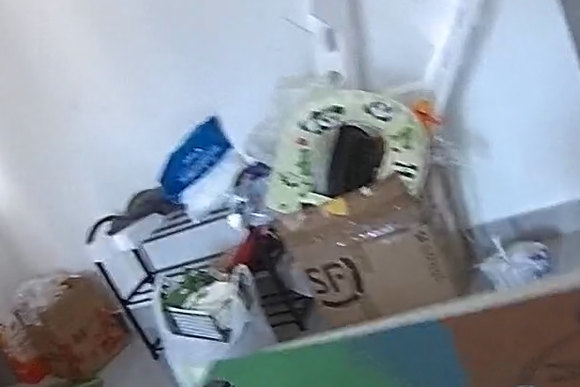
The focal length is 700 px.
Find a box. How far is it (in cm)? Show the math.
Position in the image: (381, 252)
Edges: (301, 275), (456, 226)
Apparent size = √((456 − 301)² + (275 − 226)²) = 163 px
Physical size ≈ 43.4 cm
Depth = focal length × physical size ÷ apparent size = 700 × 43.4 ÷ 163 = 186.4 cm
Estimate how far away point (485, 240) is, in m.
2.033
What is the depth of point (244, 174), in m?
1.857
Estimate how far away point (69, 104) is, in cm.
219.4
